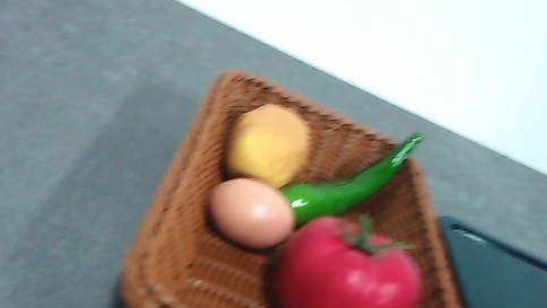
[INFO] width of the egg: 2.2 in.
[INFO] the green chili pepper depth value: 16.4 in.
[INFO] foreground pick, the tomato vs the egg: The tomato.
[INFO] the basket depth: 11.9 in.
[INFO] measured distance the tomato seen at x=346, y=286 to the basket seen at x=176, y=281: 3.9 in.
